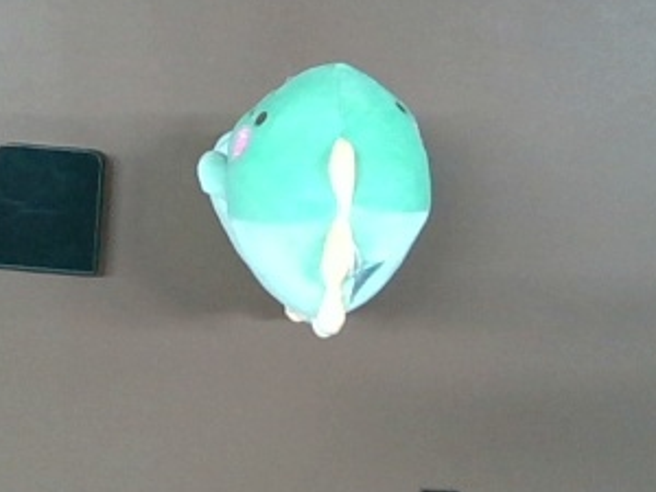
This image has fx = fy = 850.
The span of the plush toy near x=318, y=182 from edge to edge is 11.1 centimeters.
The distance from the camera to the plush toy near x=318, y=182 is 39.2 centimeters.
